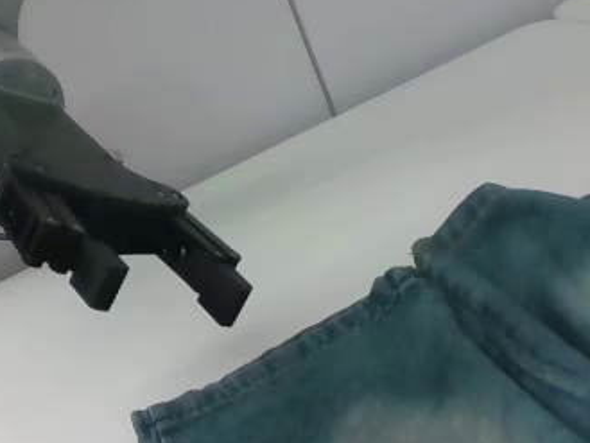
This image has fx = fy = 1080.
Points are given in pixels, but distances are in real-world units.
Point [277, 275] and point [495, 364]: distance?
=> 0.219 m
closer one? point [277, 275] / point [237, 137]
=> point [277, 275]
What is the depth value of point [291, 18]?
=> 0.912 m
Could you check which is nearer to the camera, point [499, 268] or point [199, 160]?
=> point [499, 268]
